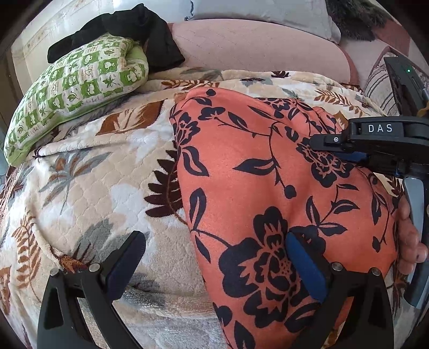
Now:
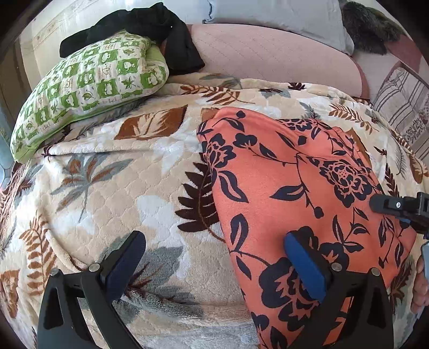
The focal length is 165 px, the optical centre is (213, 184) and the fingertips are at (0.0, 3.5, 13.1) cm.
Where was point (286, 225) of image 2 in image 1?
[251, 201]
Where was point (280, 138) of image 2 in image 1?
[253, 111]
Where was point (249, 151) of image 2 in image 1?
[214, 121]
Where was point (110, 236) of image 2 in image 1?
[84, 225]
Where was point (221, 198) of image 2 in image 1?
[183, 175]
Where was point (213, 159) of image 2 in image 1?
[179, 137]
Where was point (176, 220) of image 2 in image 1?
[144, 205]
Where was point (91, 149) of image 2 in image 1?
[74, 146]
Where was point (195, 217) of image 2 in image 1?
[163, 202]
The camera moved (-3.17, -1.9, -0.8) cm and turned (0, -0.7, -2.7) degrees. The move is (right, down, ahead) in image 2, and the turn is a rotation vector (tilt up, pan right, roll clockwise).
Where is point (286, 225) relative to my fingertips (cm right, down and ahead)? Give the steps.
Match in image 1: (251, 201)
Lens distortion: too large to triangulate
Estimated depth ~ 10.9 cm
Right of the camera ~ 5.2 cm
Down from the camera ~ 3.0 cm
Offset = (right, down, depth) - fingertips = (5.2, 3.0, 10.9) - (0.0, 3.5, 13.1) = (5.2, -0.5, -2.2) cm
Would the fingertips close on that exact spot? no
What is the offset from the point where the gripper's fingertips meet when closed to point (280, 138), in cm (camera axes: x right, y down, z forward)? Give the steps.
Match in image 1: (253, 111)
Lens distortion: too large to triangulate
Estimated depth ~ 17.9 cm
Right of the camera ~ 7.9 cm
Down from the camera ~ -5.4 cm
Offset = (right, down, depth) - fingertips = (7.9, -5.4, 17.9) - (0.0, 3.5, 13.1) = (7.9, -8.9, 4.8) cm
Would the fingertips close on that exact spot? no
